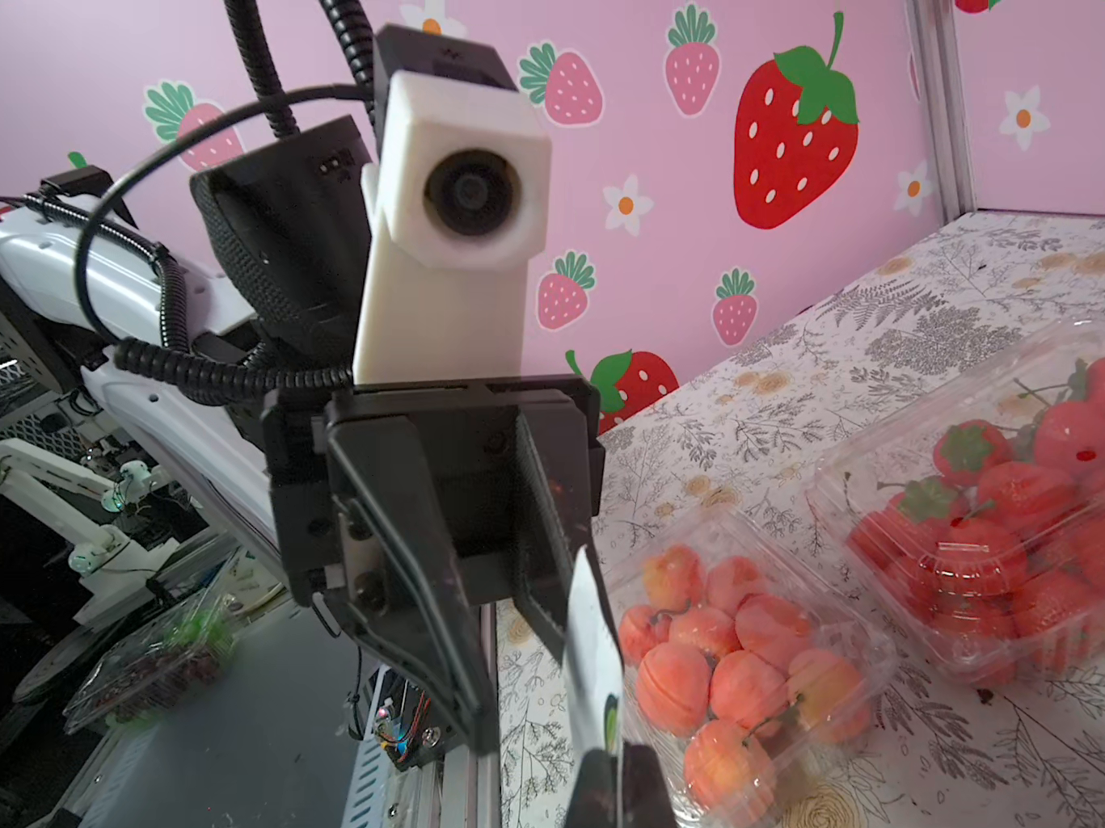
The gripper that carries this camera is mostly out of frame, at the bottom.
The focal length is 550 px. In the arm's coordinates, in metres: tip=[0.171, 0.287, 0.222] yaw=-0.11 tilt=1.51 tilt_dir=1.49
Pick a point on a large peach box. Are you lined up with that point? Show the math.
Large peach box: pixel (740, 672)
Going straight down, the gripper lands: below the image
Error right in the image ~ -0.001 m
Error up in the image ~ 0.156 m
Image right, in the arm's axes = (cos(yaw), sin(yaw)) = (cos(-0.11), sin(-0.11)) = (0.994, -0.110)
Image up, in the arm's axes = (-sin(yaw), cos(yaw)) = (0.110, 0.994)
Move = error right * image right + error up * image up = -0.001 * (0.994, -0.110) + 0.156 * (0.110, 0.994) = (0.016, 0.155) m
New position = tip + move = (0.171, 0.287) + (0.016, 0.155) = (0.187, 0.442) m
Distance to move = sqrt(0.016**2 + 0.155**2) = 0.156 m
Lined up (within 0.02 m)? 0.156 >= 0.02, so no
